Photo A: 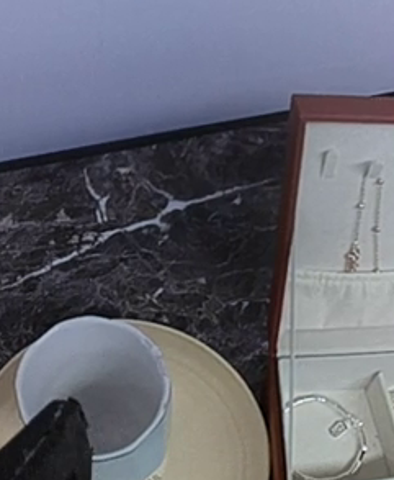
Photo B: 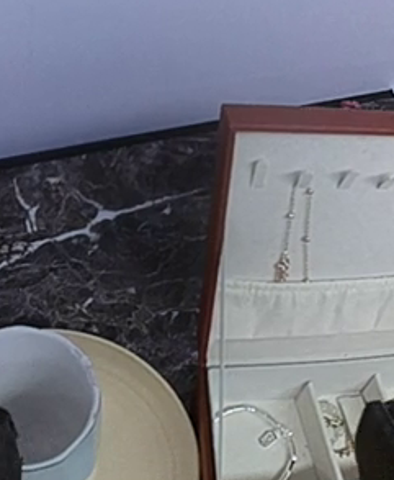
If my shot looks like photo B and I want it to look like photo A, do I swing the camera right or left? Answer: left
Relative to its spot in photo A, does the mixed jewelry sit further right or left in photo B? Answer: left
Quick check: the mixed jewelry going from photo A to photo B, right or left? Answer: left
